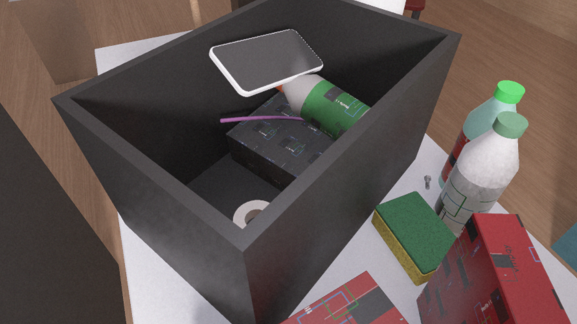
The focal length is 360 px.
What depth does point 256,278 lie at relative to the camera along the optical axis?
27.7 cm

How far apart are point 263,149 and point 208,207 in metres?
0.269

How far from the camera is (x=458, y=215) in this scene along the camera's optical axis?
45.7cm

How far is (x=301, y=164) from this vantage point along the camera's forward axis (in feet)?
1.641

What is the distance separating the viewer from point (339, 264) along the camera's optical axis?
0.466 m

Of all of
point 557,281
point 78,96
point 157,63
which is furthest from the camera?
point 557,281

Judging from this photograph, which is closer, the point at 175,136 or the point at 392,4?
the point at 175,136

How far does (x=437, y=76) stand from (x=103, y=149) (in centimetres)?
37.8

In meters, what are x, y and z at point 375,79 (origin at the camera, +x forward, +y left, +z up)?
(0.540, -0.132, 0.125)

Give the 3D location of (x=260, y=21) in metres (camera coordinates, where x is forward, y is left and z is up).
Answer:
(0.511, 0.040, 0.200)

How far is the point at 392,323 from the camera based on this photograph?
1.152 ft

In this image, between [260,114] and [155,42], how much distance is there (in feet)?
1.478

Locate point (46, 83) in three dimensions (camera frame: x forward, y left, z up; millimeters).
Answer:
(2280, 1534, 497)

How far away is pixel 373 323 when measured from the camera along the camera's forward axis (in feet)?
1.151

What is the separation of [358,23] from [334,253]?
317 mm

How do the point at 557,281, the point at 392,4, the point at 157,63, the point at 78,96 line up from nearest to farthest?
the point at 78,96 → the point at 157,63 → the point at 557,281 → the point at 392,4

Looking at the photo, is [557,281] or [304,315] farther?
[557,281]

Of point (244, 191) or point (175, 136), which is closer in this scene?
point (175, 136)

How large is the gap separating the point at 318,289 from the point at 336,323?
93mm

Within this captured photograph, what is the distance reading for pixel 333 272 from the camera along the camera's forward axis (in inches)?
18.05

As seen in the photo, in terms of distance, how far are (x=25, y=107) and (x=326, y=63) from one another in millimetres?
2226

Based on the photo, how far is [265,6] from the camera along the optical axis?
50.4cm

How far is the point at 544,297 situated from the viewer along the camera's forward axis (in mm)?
250
